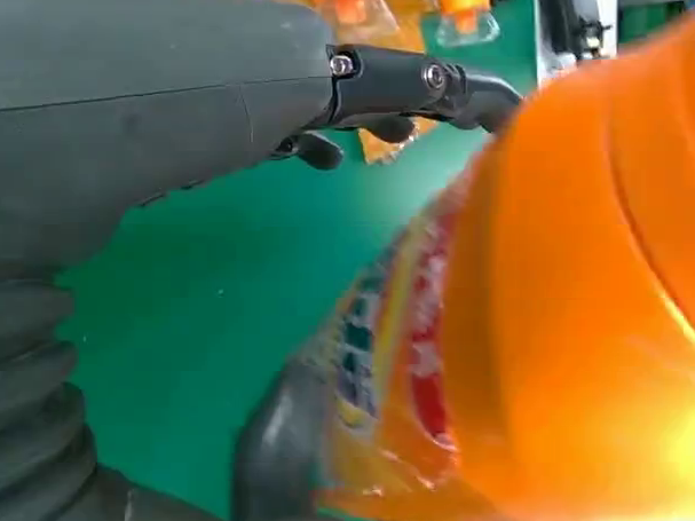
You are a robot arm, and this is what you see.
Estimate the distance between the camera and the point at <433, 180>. Close to 0.527 m.
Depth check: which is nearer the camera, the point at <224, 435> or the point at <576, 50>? The point at <224, 435> sits closer.
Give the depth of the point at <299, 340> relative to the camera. The depth is 0.402 m.
